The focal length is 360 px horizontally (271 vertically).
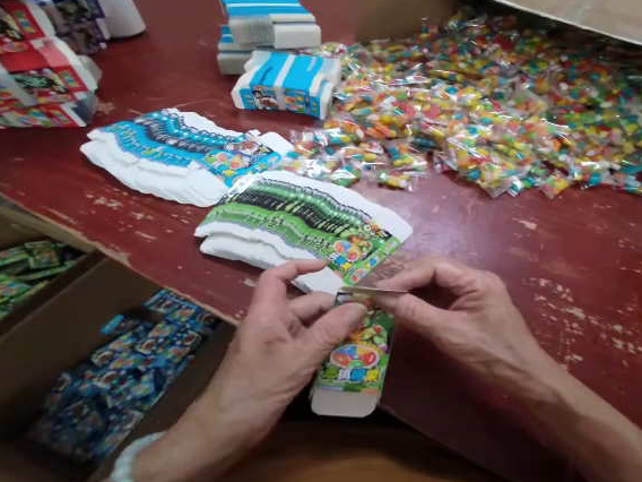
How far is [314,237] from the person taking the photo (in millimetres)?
372

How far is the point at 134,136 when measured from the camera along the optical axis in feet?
1.468

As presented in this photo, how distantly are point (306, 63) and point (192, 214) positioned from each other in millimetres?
334

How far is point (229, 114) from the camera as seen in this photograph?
517 mm

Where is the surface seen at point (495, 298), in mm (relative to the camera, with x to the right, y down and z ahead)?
(113, 50, 232)

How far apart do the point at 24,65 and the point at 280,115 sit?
274mm

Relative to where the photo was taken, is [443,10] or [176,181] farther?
[443,10]

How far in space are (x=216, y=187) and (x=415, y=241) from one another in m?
0.239

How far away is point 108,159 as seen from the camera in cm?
44.3

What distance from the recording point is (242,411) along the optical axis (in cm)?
23.8

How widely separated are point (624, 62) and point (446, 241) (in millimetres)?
478

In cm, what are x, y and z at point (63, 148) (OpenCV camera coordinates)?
(-31.2, -15.5, 48.6)

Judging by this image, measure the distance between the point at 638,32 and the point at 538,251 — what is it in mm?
359

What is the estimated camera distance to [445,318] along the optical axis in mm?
239

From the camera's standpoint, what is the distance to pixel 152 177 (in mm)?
430

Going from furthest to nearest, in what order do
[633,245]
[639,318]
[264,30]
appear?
[264,30]
[633,245]
[639,318]

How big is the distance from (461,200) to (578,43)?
407mm

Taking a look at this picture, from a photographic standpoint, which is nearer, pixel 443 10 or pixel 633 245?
pixel 633 245

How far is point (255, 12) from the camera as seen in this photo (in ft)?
1.498

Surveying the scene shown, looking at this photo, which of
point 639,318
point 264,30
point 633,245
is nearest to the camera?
point 639,318

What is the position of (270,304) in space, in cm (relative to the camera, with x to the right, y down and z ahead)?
(-3.1, 5.3, 26.8)

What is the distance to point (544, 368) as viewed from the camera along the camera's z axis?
0.736 feet
